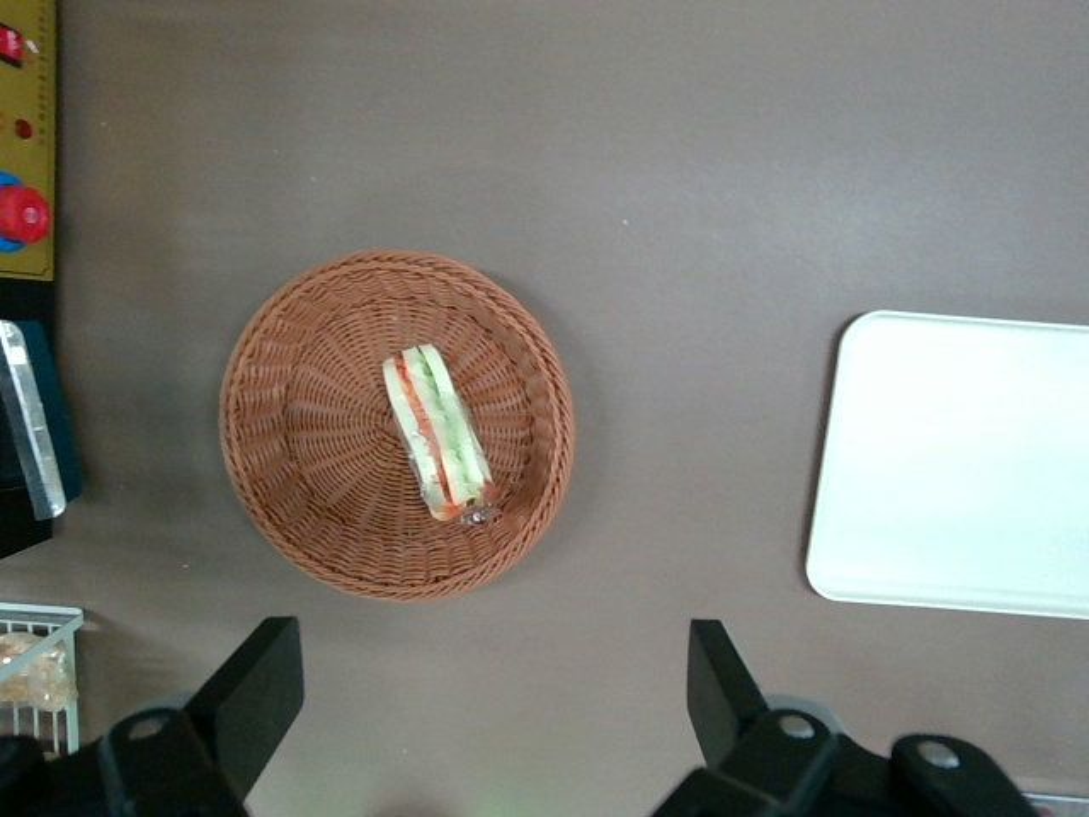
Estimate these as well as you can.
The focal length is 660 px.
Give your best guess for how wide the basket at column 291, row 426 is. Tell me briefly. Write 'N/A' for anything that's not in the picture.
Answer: About 29.0 centimeters, judging by the image.
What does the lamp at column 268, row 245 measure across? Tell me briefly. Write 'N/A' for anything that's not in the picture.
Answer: N/A
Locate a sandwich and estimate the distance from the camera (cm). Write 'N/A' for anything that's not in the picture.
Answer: column 436, row 433, 49.8 centimeters
